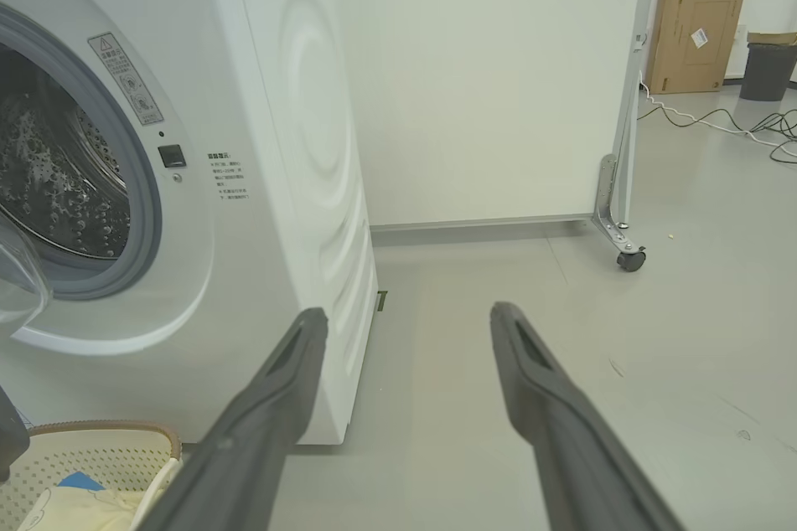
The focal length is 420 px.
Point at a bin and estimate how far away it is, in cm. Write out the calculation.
Location: (767, 64)
Opposite edges: (746, 63), (792, 69)
Size in the image = sqrt((792 - 746)**2 + (69 - 63)**2) = 46 px
Physical size ~ 22.4 cm
Distance from the camera = focal length * physical size / size in the image = 420 * 22.4 / 46 = 204.5 cm
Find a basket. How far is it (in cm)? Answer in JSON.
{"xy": [102, 445], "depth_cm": 55.7}
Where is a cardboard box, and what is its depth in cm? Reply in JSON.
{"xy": [696, 27], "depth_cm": 230.5}
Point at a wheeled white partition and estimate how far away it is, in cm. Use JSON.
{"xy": [621, 131], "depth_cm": 98.0}
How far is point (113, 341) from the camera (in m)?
0.547
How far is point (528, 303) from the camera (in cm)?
90.4
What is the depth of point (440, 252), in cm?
112.9
